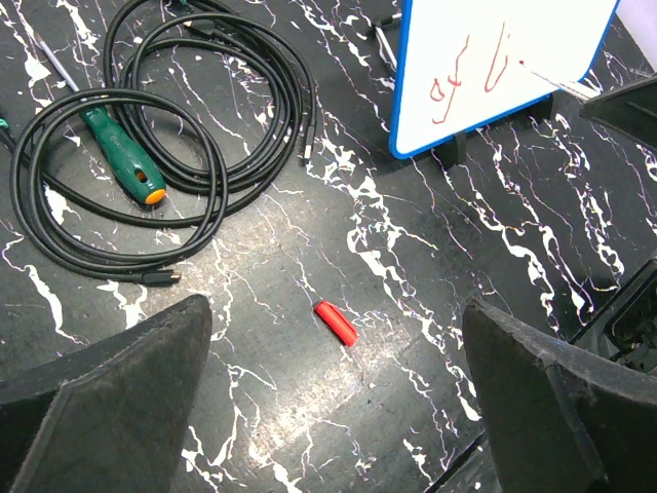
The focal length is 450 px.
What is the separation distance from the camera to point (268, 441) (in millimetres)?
331

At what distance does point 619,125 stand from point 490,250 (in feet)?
0.50

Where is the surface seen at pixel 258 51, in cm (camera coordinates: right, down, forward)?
(-6.3, -17.5, 40.3)

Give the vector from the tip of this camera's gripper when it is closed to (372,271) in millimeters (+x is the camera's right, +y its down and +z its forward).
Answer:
(36, 3, 242)

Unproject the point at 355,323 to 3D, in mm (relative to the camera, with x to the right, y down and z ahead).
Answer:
(23, 65, 375)

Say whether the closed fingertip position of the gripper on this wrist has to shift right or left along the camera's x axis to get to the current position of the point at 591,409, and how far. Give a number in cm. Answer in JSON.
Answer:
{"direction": "right", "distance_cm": 4.2}

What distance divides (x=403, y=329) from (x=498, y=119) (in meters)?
0.26

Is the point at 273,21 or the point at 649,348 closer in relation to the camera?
the point at 273,21

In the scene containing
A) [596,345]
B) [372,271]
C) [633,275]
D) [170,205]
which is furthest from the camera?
[633,275]

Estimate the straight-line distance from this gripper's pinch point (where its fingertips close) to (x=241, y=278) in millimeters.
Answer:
217

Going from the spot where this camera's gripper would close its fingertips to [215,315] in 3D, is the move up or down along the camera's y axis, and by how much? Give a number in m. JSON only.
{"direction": "down", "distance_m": 0.034}

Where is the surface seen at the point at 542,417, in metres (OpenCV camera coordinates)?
(0.044, 0.035, 0.089)

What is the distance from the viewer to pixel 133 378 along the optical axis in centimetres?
9.6

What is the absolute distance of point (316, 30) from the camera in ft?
1.42

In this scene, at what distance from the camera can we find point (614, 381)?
0.247 ft

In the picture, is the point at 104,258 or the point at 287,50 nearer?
the point at 104,258

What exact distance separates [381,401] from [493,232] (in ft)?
0.67

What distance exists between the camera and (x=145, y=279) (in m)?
0.32

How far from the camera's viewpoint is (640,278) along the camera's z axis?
493 millimetres

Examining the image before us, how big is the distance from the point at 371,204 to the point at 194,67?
0.19 metres

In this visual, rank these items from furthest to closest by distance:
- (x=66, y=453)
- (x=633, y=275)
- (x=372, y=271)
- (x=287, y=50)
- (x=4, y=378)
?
(x=633, y=275) > (x=287, y=50) > (x=372, y=271) > (x=4, y=378) > (x=66, y=453)

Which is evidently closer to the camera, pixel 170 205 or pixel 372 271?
pixel 170 205

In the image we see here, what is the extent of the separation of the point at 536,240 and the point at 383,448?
10.39 inches

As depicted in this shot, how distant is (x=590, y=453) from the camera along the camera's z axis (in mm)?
72

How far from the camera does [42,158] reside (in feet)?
1.02

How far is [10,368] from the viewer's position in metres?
0.29

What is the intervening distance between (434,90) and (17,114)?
0.32 m
